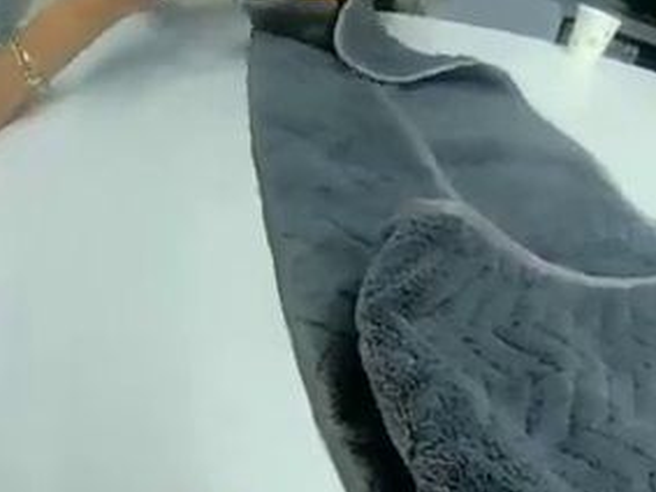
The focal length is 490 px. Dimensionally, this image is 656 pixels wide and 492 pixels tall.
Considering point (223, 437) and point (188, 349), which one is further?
point (188, 349)

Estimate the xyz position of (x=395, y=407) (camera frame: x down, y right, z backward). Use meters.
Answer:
(0.042, 0.017, -0.124)

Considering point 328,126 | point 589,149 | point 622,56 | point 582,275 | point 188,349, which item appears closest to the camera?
point 188,349

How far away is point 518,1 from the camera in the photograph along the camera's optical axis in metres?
2.091

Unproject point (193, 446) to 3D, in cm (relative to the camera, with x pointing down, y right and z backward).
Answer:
(6.1, -4.8, -14.8)

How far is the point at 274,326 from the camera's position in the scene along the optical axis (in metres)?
0.190

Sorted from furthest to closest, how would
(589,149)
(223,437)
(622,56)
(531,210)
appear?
(622,56) > (589,149) > (531,210) > (223,437)

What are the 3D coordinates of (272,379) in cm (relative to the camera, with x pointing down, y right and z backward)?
(4.6, -2.1, -17.0)

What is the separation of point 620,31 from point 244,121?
95.17 inches

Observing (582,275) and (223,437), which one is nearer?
(223,437)

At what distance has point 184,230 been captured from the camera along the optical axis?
23.2 centimetres

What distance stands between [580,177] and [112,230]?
11.52 inches

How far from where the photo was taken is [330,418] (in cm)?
15.6

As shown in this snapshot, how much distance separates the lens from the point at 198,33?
1.621ft

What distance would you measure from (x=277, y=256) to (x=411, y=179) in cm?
9.4

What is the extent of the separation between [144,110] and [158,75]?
7.5 cm

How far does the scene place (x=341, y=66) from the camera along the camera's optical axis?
0.406m

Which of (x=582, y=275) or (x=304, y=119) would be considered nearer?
(x=582, y=275)

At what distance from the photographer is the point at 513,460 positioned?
0.352 feet

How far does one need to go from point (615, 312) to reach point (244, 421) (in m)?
0.164

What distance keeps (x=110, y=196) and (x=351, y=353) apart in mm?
165

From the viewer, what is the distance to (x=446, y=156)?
299mm

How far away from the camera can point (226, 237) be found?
0.230m
